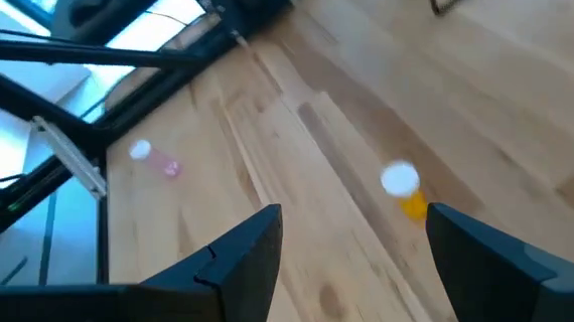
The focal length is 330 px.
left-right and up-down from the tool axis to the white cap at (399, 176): 4 centimetres right; 4 centimetres down
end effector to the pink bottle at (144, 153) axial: 28 centimetres
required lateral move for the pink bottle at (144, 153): Left
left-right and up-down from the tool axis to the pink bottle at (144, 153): 24 centimetres left; 8 centimetres down
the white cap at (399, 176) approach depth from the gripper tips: 12 centimetres
